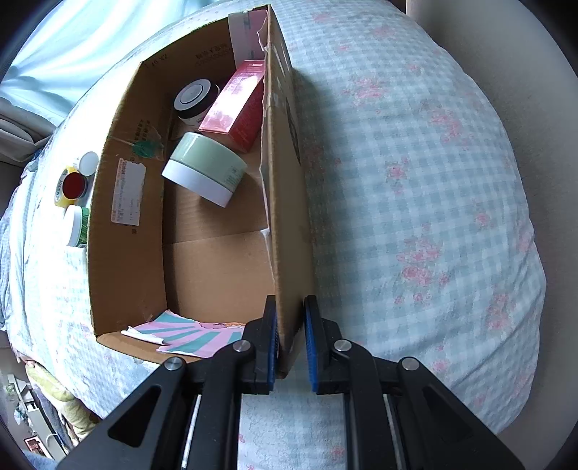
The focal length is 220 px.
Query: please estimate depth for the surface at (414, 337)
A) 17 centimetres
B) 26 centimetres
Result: A)
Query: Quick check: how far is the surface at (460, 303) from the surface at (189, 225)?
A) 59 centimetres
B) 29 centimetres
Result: B)
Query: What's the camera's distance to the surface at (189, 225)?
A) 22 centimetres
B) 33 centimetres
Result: A)
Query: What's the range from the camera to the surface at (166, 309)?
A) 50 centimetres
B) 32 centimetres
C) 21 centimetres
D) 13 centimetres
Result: C)
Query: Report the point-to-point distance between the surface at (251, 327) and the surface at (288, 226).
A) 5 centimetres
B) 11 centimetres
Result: A)
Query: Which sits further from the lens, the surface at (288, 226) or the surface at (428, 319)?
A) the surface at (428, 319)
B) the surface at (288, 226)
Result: A)
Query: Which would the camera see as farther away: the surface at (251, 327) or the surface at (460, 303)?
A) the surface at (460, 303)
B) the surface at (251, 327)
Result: A)
